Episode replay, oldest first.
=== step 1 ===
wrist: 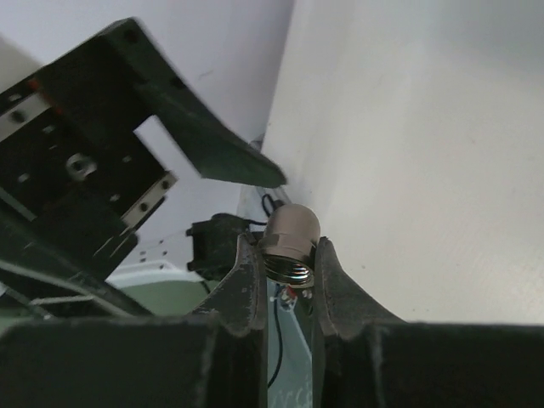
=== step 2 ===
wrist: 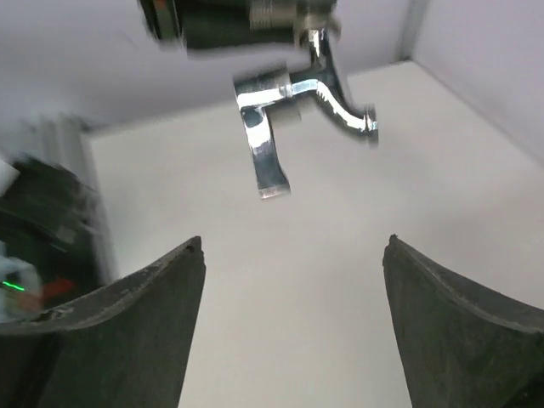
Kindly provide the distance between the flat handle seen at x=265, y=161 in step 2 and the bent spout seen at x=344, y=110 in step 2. 4.8cm
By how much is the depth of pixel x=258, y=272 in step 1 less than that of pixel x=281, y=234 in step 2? 40.9cm
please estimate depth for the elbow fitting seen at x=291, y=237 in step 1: 13.1cm
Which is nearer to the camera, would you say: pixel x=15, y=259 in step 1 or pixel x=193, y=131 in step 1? pixel x=15, y=259 in step 1
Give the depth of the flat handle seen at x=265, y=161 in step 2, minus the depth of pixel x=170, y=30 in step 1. -43.6cm
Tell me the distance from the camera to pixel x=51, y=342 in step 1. 3.4cm
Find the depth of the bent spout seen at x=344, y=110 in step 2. 18.3cm
